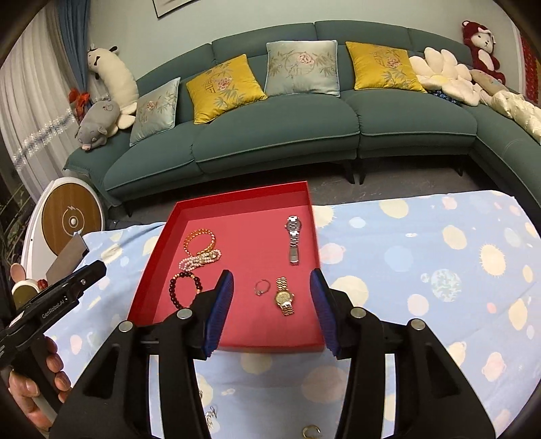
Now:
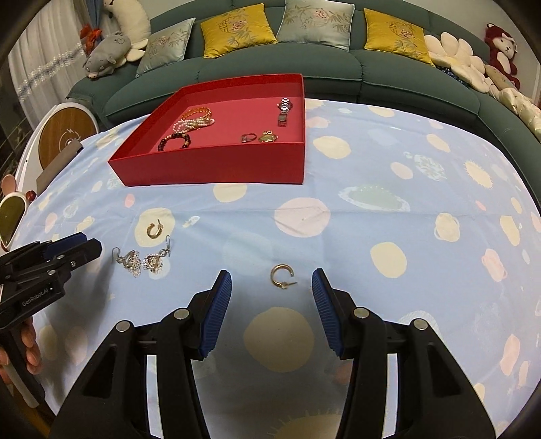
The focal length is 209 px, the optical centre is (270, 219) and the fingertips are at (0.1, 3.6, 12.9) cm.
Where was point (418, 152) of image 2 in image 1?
[435, 266]
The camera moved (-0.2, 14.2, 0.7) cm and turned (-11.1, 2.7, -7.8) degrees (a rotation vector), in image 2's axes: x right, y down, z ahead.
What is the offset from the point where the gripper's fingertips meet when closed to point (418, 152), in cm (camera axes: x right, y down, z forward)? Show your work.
Match in image 1: (435, 266)
Lens distortion: too large to triangulate
Depth by eye ≈ 22.5 cm
Right of the camera ≈ 20.5 cm
Down from the camera ≈ -9.3 cm
From the fingertips = (right, down, depth) - fingertips = (20.5, -9.3, 22.5) - (0.1, 3.6, 12.9) = (20.4, -12.9, 9.6) cm
Would the fingertips close on that exact spot? no
